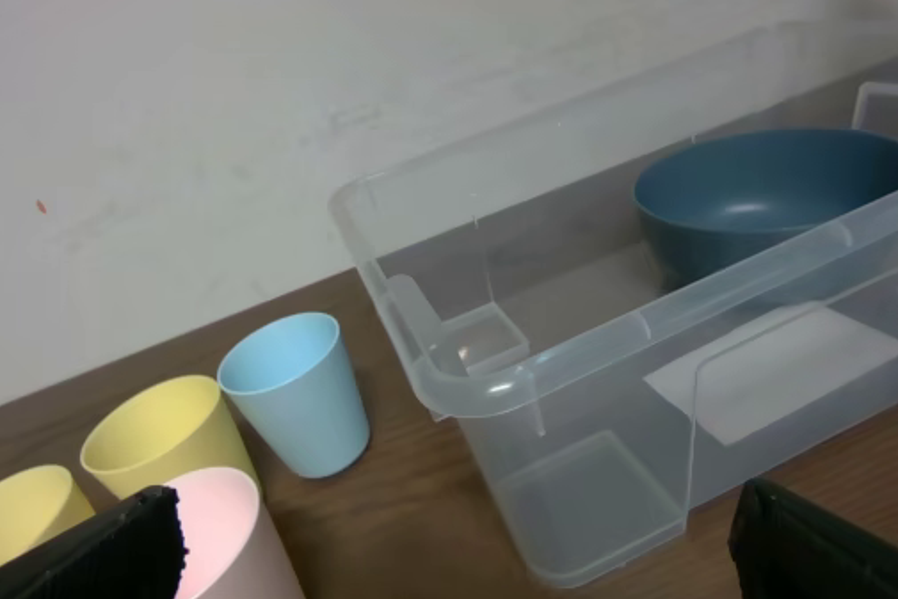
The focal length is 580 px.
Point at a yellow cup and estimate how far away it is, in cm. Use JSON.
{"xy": [159, 423], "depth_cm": 34.6}
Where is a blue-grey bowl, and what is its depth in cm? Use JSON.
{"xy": [754, 185], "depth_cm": 45.0}
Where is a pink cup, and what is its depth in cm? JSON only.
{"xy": [240, 591], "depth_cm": 21.9}
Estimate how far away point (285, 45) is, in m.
0.517
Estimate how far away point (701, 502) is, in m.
0.267
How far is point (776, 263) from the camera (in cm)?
19.3
